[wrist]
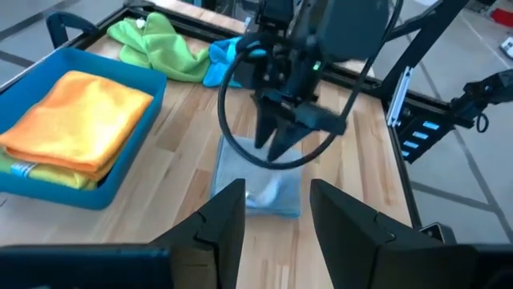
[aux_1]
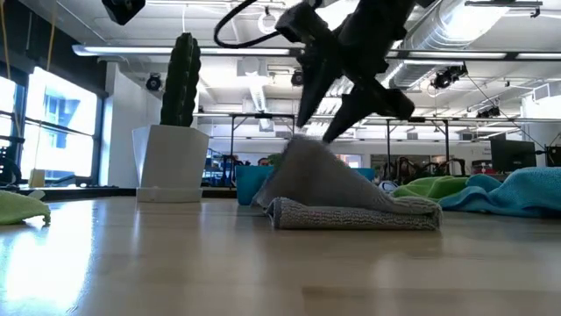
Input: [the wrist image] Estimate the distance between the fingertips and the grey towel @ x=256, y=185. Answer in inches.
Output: I estimate 13 inches.
